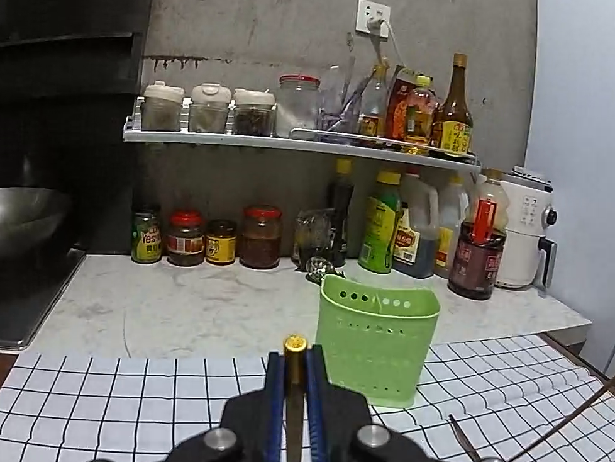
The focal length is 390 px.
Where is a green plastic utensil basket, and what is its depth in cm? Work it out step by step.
Position in the image: (373, 335)
Edges: (316, 334), (427, 351)
Span in pixels = √((427 - 316)² + (351 - 334)²) = 112 px
True span ≈ 13.2 cm
Distance from the camera = focal length · true span / span in pixels = 390 · 13.2 / 112 = 46.0 cm
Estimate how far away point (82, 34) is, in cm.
60.1
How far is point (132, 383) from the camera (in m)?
0.44
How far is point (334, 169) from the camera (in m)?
0.89
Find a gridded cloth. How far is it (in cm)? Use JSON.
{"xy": [34, 423], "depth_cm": 32.9}
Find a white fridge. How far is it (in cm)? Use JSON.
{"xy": [593, 99], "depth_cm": 71.1}
